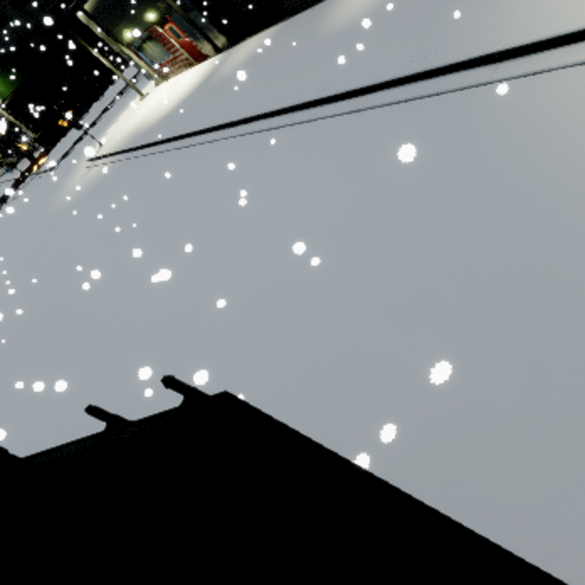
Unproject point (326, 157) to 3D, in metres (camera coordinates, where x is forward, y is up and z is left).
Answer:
(10.32, 2.61, -0.71)

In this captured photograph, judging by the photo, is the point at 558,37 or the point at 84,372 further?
the point at 84,372

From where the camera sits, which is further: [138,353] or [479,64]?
[138,353]

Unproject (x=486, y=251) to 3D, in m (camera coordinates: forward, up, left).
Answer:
(5.73, 0.46, -2.18)

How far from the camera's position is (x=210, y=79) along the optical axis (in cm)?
2178

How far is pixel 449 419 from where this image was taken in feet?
16.1

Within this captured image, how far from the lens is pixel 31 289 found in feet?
73.0

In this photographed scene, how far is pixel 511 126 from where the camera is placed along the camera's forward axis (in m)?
6.66

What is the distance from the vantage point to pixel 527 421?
170 inches

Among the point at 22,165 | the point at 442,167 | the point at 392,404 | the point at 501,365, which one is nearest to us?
the point at 501,365

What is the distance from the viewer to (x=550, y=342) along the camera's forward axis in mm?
4517

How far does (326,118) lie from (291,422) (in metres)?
7.27

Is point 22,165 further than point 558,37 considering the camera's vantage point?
Yes

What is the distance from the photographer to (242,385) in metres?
7.84

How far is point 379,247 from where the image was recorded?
731cm

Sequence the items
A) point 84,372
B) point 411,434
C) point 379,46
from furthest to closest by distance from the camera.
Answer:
1. point 84,372
2. point 379,46
3. point 411,434

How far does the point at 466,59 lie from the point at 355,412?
583 cm

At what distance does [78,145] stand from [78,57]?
18.2 meters

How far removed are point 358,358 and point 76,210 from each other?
2272 centimetres

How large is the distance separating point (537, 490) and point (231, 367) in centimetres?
521

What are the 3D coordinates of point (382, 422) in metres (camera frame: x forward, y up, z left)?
(5.50, -1.33, -0.94)

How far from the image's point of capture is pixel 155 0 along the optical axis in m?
23.3

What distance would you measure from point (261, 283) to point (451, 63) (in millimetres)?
4807
